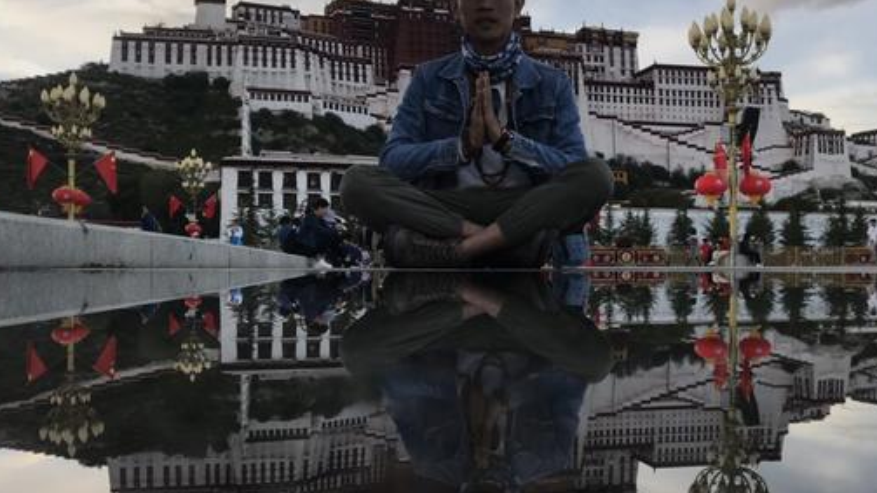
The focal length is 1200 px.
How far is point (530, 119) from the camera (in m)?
3.425
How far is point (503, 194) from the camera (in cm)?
342.0
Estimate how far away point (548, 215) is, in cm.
319.8
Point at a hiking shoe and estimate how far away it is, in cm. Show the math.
Position in the image: (419, 249)
Opposite edges: (384, 244), (464, 262)
Apparent span = sqrt((464 - 384)**2 + (262 - 244)**2) = 82 px
Real span ~ 25.6 cm
Distance from the camera = focal length * real span / apparent span = 1200 * 25.6 / 82 = 374.6 cm
